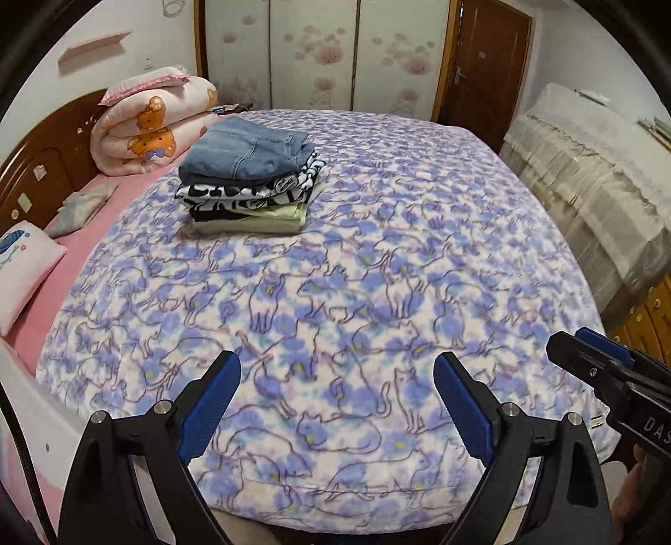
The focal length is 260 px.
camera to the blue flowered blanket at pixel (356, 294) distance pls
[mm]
458mm
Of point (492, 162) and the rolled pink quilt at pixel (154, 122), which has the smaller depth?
the rolled pink quilt at pixel (154, 122)
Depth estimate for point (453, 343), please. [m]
0.403m
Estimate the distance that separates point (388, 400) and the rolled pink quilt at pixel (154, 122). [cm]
122.4cm
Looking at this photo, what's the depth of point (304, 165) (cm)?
56.2cm
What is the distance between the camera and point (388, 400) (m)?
0.340m
